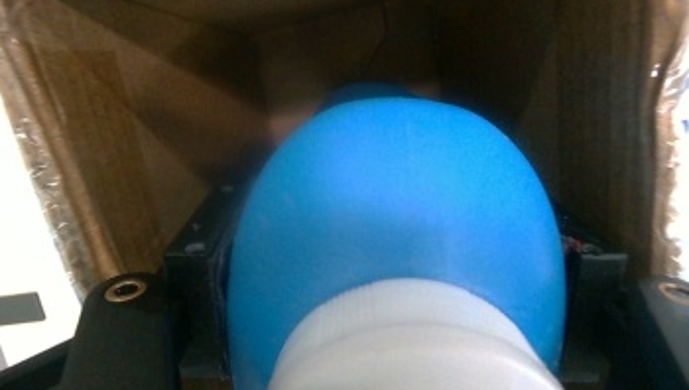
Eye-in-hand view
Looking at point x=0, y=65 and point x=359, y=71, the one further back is point x=359, y=71.
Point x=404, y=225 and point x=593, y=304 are four centimetres apart.
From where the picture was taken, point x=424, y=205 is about six centimetres away.
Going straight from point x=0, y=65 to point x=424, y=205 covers seven centimetres.
